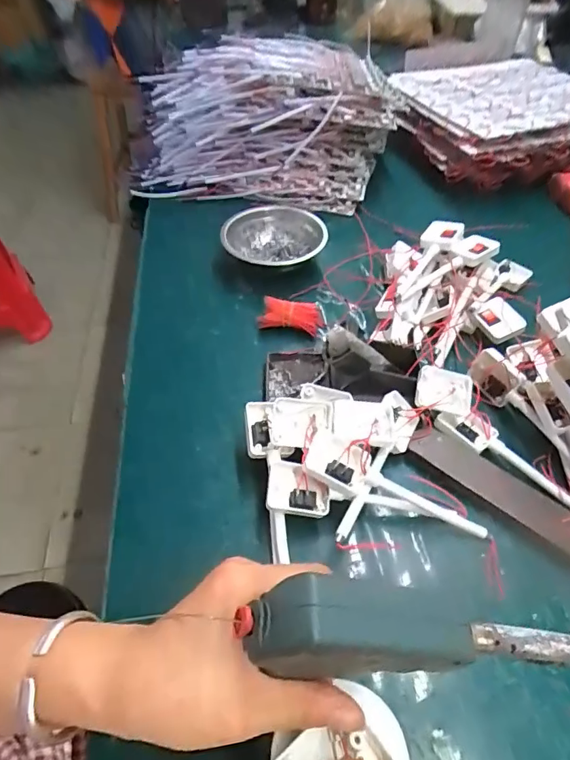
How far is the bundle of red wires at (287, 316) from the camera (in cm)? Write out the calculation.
Opposite edges: (258, 317), (324, 326)
Physical span ≈ 7.3 cm
Span in the image = sqrt((324 - 258)^2 + (326 - 317)^2) = 67 px
Focal length ≈ 470 px
Distance from the camera = focal length * physical span / span in the image = 470 * 7.3 / 67 = 51.2 cm
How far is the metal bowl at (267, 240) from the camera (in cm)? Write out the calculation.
Opposite edges: (219, 236), (328, 236)
Physical span ≈ 14.0 cm
Span in the image = 328 - 219 = 109 px
Distance from the camera = focal length * physical span / span in the image = 470 * 14.0 / 109 = 60.4 cm
